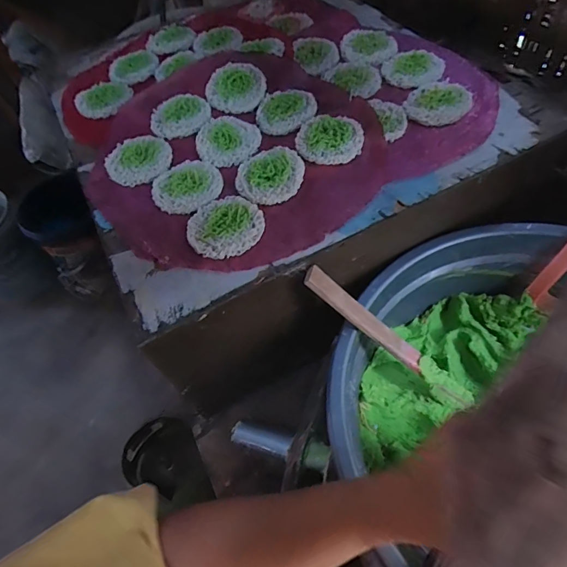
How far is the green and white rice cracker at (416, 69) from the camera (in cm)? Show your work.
Opposite edges: (381, 74), (444, 64)
True size ≈ 8.6 cm
Apparent size = √((444 − 381)² + (74 − 64)²) = 64 px
Focal length ≈ 420 px
Distance = focal length × true size ÷ apparent size = 420 × 8.6 ÷ 64 = 56.4 cm
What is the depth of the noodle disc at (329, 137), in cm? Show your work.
Opposite edges: (294, 140), (364, 140)
True size ≈ 8.1 cm
Apparent size = 364 − 294 = 70 px
Distance = focal length × true size ÷ apparent size = 420 × 8.1 ÷ 70 = 48.6 cm
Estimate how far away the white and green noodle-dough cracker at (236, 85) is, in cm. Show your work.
Opposite edges: (205, 87), (267, 87)
True size ≈ 8.2 cm
Apparent size = 267 − 205 = 62 px
Distance = focal length × true size ÷ apparent size = 420 × 8.2 ÷ 62 = 55.5 cm
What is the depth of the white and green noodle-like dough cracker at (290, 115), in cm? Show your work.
Opposite edges: (256, 112), (316, 112)
True size ≈ 7.6 cm
Apparent size = 316 − 256 = 60 px
Distance = focal length × true size ÷ apparent size = 420 × 7.6 ÷ 60 = 53.2 cm
